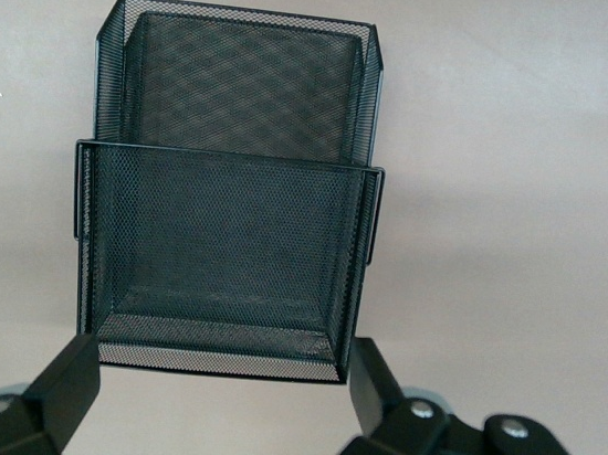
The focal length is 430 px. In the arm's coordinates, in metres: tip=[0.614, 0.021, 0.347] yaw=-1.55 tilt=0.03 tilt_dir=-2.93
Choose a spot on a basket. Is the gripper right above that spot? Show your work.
Basket: at (199, 76)
Where the gripper would land: (243, 199)
Error right in the image ≈ -0.048 m
Error up in the image ≈ 0.143 m
Image right, in the arm's axes = (cos(yaw), sin(yaw)) = (cos(-1.55), sin(-1.55)) = (0.021, -1.000)
Image up, in the arm's axes = (-sin(yaw), cos(yaw)) = (1.000, 0.021)
Move = error right * image right + error up * image up = -0.048 * (0.021, -1.000) + 0.143 * (1.000, 0.021) = (0.142, 0.051) m
New position = tip + move = (0.614, 0.021) + (0.142, 0.051) = (0.756, 0.072) m
Distance to move = sqrt(0.142^2 + 0.051^2) = 0.151 m
Lined up (within 0.02 m)? 0.151 >= 0.02, so no
